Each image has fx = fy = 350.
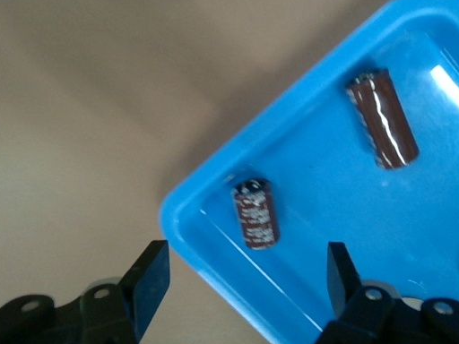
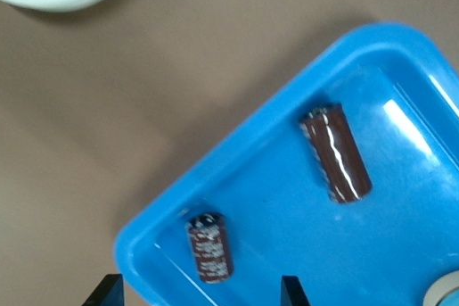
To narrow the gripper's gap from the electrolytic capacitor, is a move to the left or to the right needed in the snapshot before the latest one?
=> Right
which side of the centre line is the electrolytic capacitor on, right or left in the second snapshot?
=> Right
